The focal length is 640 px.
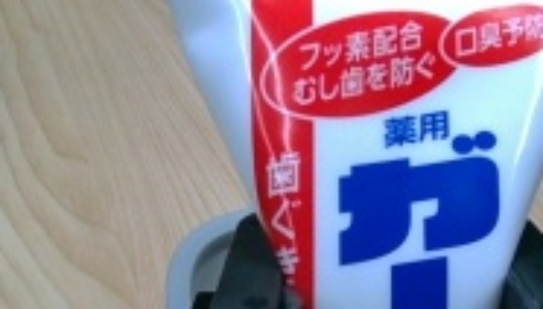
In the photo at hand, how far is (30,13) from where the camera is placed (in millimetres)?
450

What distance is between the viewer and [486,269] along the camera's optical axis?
0.255ft

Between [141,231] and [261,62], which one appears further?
[141,231]

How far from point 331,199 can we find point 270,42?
20mm

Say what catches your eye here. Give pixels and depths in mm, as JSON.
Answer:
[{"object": "white toothpaste tube", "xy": [398, 193], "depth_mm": 75}]

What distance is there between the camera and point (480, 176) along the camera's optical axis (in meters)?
0.075

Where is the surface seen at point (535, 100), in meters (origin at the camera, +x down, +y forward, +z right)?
(-0.006, 0.074, 0.031)

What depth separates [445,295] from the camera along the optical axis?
0.078 m

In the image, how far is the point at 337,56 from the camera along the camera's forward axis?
7.2cm

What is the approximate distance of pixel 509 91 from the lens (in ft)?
0.239

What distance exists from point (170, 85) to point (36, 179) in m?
0.103

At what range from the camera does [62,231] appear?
0.306m

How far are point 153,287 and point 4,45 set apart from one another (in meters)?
0.219

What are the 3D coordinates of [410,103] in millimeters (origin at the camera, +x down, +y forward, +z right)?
(-6, 73, 16)

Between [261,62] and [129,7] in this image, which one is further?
[129,7]

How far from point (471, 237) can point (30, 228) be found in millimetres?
270

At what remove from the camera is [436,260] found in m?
0.077
